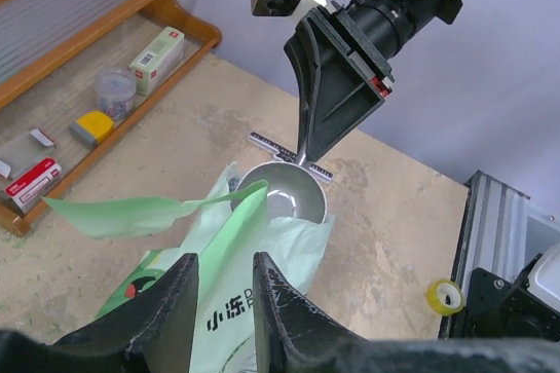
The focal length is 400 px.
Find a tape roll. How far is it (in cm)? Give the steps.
Position in the image: (444, 295)
Edge pixels: (439, 281), (451, 315)
Span in the image = √((451 - 439)² + (315 - 281)²) = 36 px
Actual span ≈ 4.7 cm
Distance = focal length · actual span / span in the image = 400 · 4.7 / 36 = 52.2 cm
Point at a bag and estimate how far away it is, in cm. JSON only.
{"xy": [225, 236], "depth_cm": 24.1}
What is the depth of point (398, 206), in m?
0.638
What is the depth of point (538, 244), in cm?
64.7
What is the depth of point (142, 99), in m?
0.638
